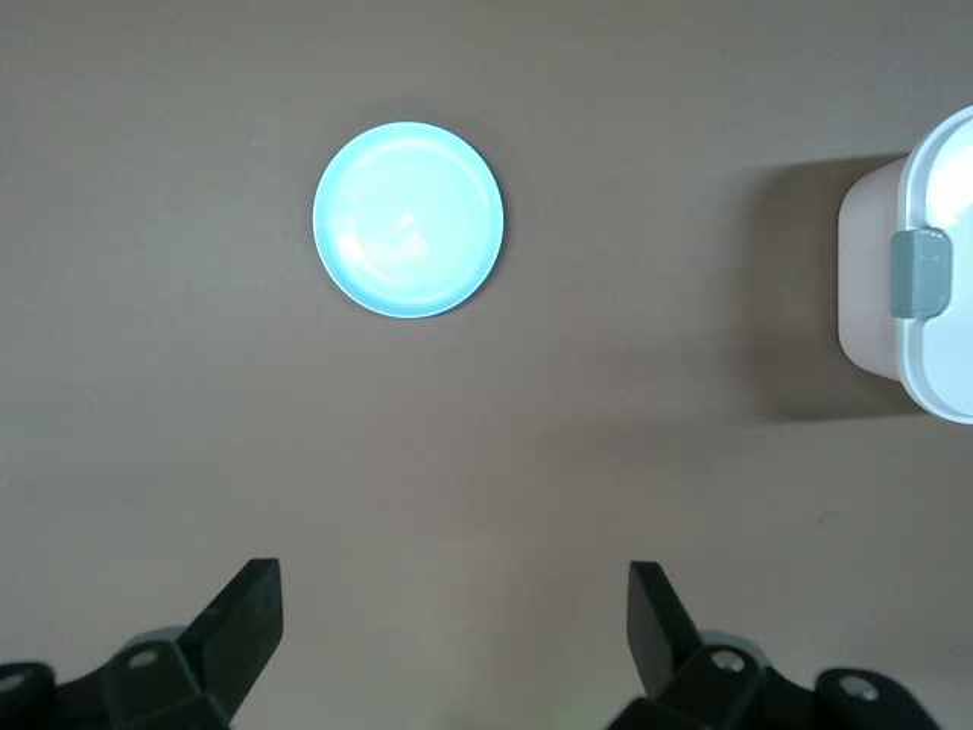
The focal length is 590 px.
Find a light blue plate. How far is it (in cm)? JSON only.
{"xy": [406, 201], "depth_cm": 57.9}
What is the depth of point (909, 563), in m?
0.626
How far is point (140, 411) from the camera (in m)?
0.619
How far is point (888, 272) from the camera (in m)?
0.472
